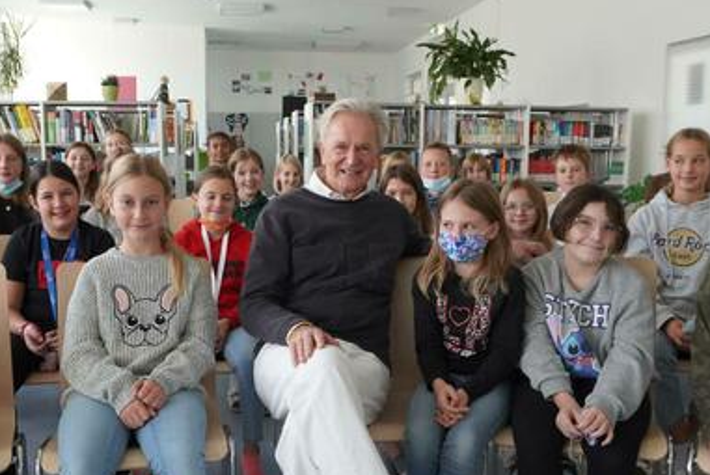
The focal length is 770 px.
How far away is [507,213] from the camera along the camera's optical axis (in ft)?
9.42

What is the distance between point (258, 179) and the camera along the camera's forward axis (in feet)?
13.2

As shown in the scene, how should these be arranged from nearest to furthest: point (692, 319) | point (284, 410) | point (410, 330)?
1. point (284, 410)
2. point (410, 330)
3. point (692, 319)

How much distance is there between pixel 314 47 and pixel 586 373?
14.5m

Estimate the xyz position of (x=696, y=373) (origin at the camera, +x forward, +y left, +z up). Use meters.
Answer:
(2.03, -0.89, -0.36)

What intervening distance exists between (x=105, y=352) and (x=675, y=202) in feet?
6.81

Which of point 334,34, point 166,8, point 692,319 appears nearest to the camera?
point 692,319

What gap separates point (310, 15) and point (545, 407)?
430 inches

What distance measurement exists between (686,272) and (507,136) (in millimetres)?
3952

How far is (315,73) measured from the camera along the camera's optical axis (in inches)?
643

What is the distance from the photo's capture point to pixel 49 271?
2559mm

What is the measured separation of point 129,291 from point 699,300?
151 centimetres

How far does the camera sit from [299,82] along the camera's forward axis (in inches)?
642

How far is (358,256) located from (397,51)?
48.0ft

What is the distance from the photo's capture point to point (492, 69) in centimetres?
705

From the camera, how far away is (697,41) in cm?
577

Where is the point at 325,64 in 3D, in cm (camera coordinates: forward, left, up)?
(1640, 63, 362)

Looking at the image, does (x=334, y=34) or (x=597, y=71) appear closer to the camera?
(x=597, y=71)

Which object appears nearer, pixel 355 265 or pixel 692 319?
pixel 355 265

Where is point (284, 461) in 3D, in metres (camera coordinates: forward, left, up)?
(1.75, 0.16, -0.51)

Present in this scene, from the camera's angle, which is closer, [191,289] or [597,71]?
[191,289]

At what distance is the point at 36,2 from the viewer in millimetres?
11415

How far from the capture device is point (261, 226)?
2.19m
